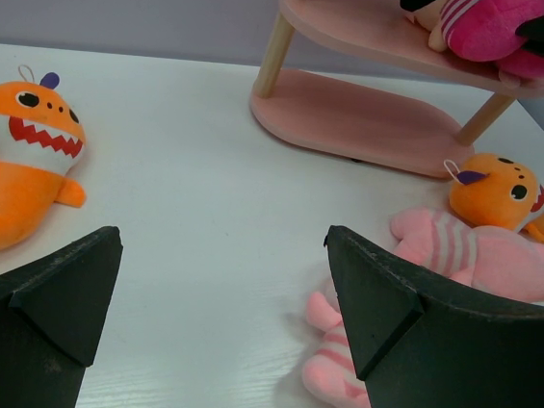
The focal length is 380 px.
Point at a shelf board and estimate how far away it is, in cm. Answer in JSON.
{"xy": [316, 113], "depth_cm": 61.0}
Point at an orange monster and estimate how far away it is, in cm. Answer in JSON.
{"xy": [29, 138], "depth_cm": 40.3}
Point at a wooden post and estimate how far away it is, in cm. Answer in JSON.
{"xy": [281, 26], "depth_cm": 51.0}
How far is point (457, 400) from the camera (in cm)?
6.7
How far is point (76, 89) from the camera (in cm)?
57.2
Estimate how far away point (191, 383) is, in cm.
36.4
